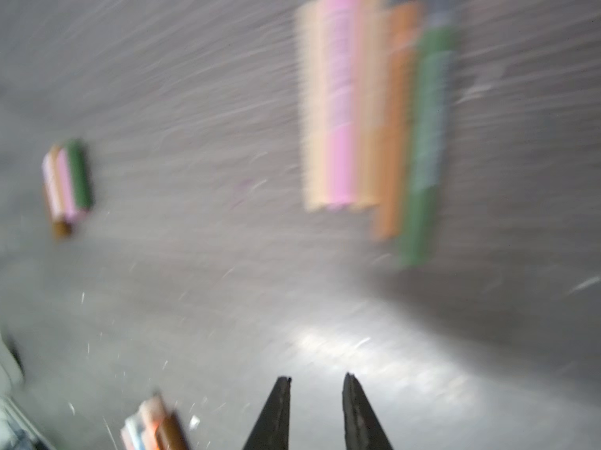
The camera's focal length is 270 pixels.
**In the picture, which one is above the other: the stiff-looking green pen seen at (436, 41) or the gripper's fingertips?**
In the picture, the stiff-looking green pen seen at (436, 41) is above the gripper's fingertips.

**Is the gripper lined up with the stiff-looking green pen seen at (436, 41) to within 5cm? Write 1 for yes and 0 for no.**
0

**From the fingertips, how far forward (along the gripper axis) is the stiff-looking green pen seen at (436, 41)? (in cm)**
For the fingertips to be even with the stiff-looking green pen seen at (436, 41), the arm must advance 6.2cm.

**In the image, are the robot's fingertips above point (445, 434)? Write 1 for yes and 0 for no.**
1.

